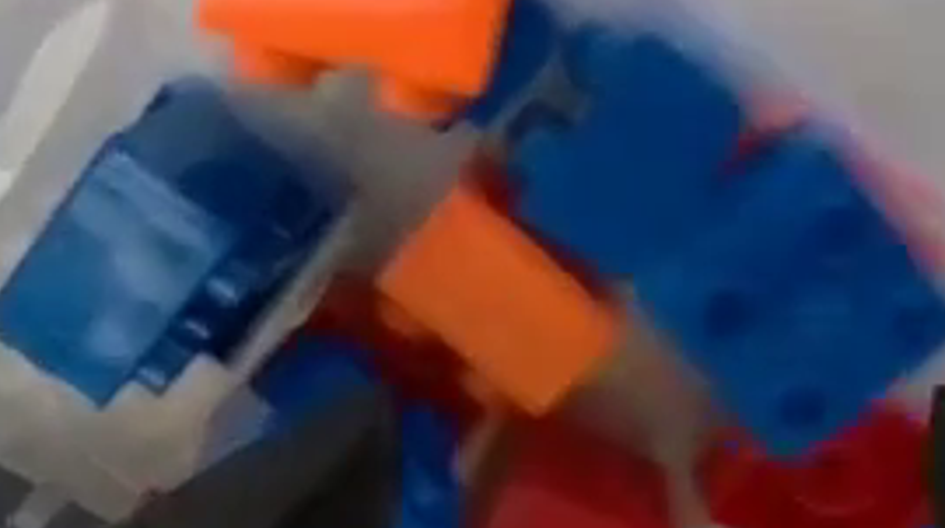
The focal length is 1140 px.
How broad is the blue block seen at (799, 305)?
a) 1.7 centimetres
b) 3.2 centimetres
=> b
